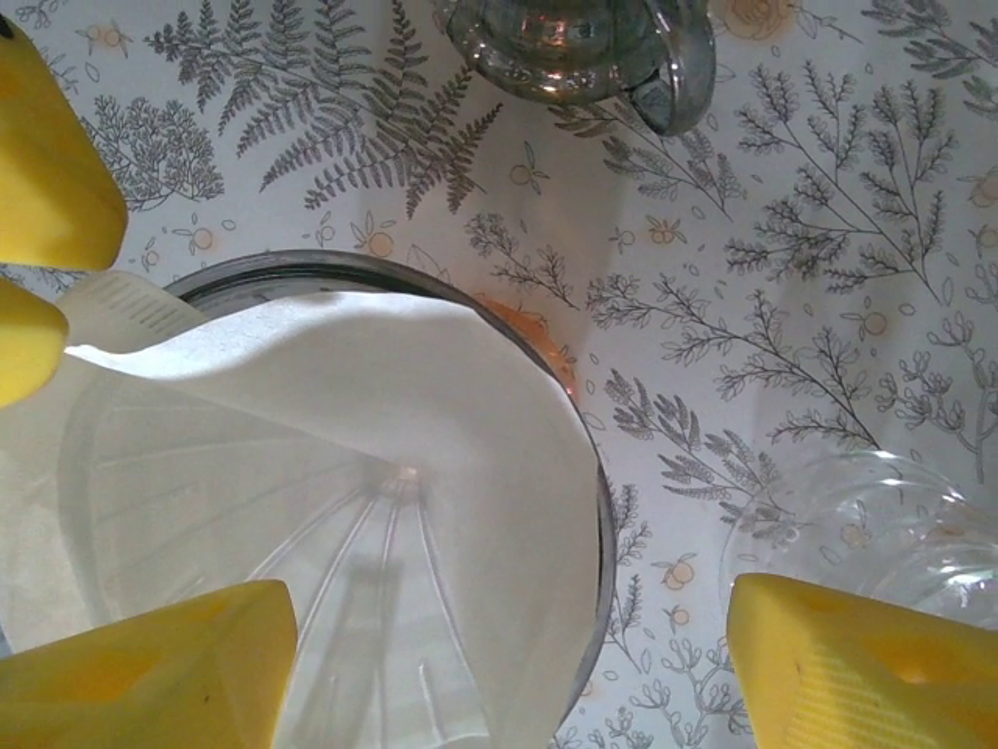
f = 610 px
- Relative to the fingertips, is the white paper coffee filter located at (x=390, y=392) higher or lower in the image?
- The white paper coffee filter located at (x=390, y=392) is higher in the image.
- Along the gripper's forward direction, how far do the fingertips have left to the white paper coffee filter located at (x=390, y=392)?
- About 3.9 cm, forward only.
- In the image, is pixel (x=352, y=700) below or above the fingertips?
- In the image, pixel (x=352, y=700) is below the fingertips.
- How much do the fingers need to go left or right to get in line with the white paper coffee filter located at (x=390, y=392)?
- 2.3 cm to the left.
